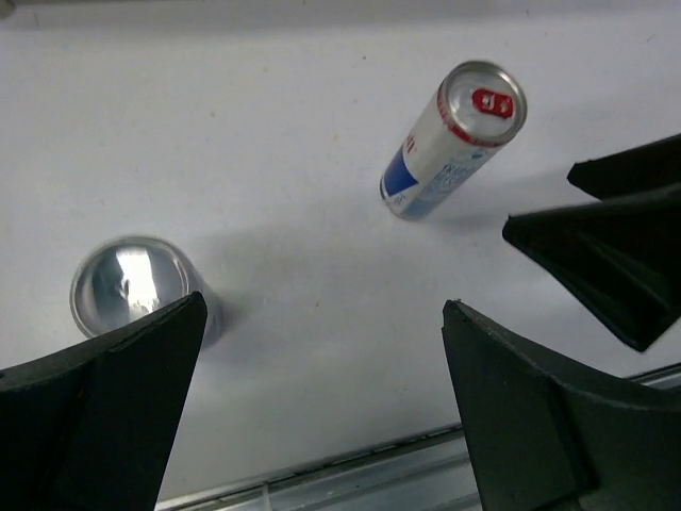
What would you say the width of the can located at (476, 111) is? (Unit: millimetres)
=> Somewhere near 47 millimetres.
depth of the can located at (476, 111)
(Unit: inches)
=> Maybe 9.1 inches.
